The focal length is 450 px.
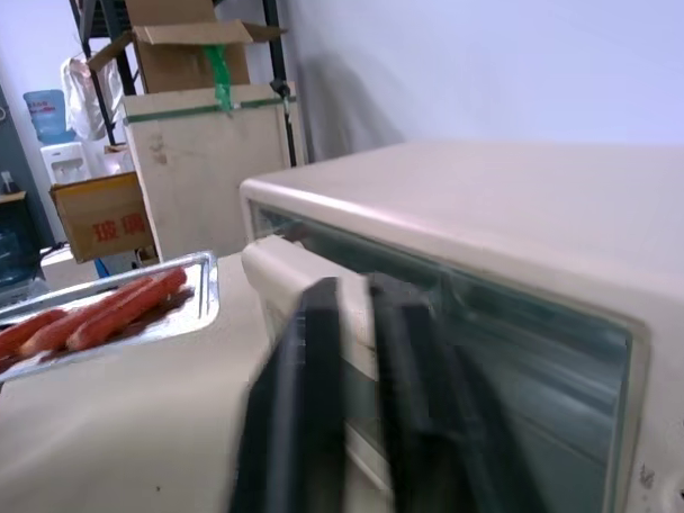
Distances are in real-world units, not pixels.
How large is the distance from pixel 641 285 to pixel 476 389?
0.078 m

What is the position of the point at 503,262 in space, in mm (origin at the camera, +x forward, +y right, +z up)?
(145, 52, -2)

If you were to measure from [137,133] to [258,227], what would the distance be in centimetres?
69.9

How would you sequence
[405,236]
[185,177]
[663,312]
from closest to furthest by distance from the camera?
[663,312] → [405,236] → [185,177]

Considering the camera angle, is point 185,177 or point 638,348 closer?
point 638,348

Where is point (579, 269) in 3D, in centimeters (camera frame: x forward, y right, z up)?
(12.8, 6.8, -0.4)

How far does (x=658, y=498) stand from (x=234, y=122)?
0.991 metres

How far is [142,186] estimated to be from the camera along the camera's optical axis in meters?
0.918

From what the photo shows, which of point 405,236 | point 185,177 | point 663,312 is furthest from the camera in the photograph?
point 185,177

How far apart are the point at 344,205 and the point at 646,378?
0.143 m

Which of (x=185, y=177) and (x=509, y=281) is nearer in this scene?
(x=509, y=281)

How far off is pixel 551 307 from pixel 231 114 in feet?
3.140

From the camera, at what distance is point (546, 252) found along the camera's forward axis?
0.449ft

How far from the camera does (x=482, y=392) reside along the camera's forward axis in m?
0.067

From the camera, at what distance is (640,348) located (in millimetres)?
119

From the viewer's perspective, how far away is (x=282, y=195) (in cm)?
28.4

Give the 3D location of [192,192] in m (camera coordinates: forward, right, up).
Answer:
(0.963, -0.326, 0.139)

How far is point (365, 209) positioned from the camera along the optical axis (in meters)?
0.209

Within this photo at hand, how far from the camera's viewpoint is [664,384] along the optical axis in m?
0.118

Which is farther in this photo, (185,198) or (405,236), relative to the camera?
(185,198)

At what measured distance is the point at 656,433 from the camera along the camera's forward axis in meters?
0.124

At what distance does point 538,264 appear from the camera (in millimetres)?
136
